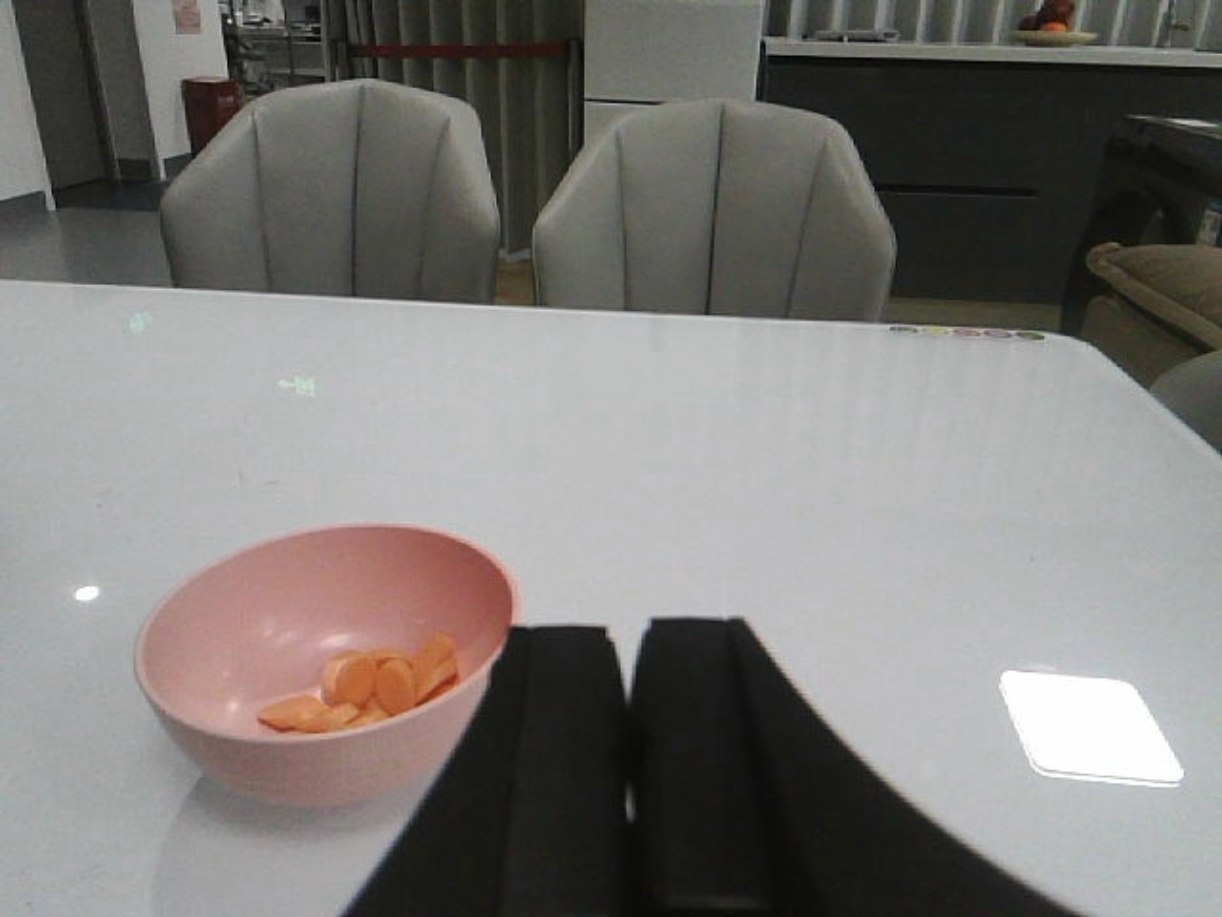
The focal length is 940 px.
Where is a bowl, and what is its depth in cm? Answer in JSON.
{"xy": [243, 639], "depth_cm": 38.7}
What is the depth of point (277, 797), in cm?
31.1
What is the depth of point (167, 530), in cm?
51.4
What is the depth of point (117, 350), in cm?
77.6
